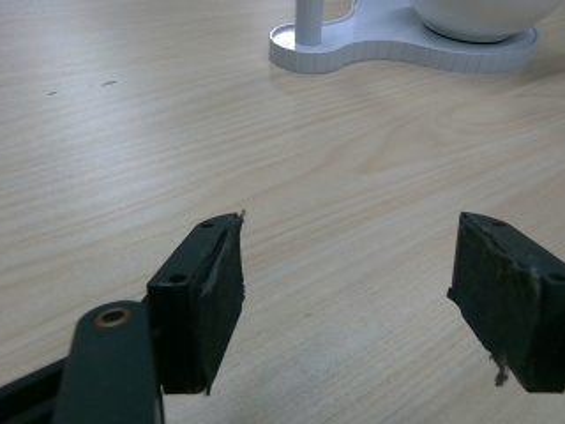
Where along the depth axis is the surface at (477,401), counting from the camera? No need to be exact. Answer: The camera is 12 centimetres from the surface at (477,401).
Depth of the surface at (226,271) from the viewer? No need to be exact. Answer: Estimated at 9 centimetres.
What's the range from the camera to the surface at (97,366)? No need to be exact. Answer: 6 centimetres, roughly.
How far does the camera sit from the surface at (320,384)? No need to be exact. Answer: 12 centimetres.
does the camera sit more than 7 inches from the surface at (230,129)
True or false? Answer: True.
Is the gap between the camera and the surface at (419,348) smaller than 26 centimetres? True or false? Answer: True.
